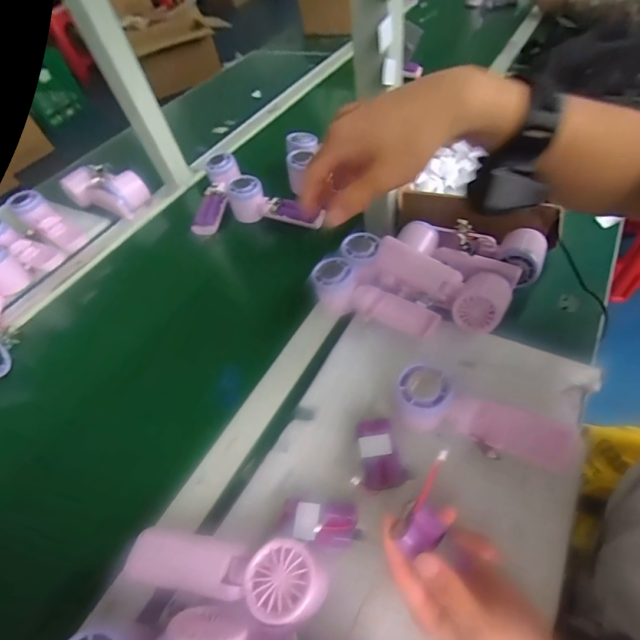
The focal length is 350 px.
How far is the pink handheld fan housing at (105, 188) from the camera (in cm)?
63.9
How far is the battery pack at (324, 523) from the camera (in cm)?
31.3
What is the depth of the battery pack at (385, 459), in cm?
34.3
